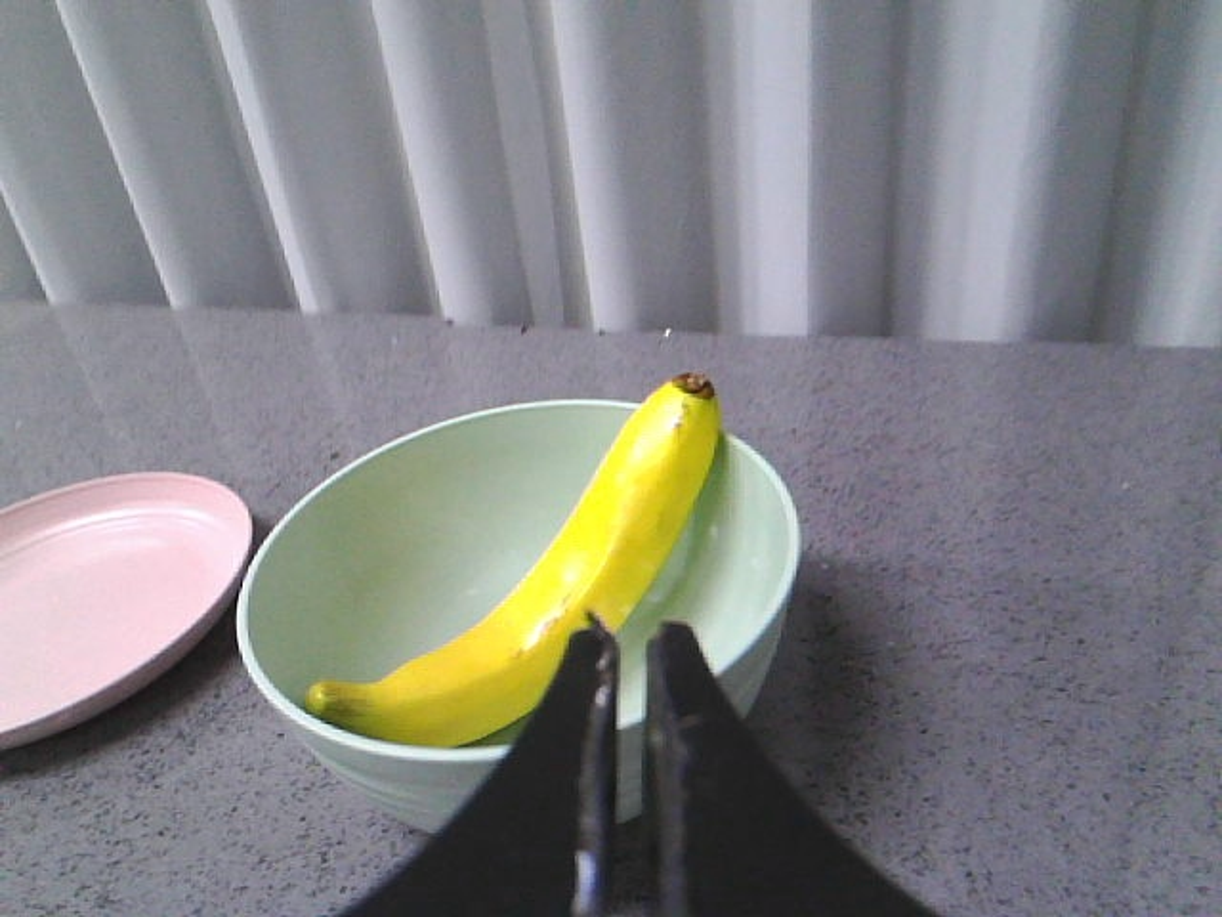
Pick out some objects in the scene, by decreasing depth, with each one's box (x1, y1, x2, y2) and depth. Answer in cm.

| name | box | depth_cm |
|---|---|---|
| pink plate | [0, 472, 252, 749] | 49.4 |
| light green bowl | [237, 401, 800, 829] | 40.8 |
| yellow banana | [306, 373, 720, 747] | 36.2 |

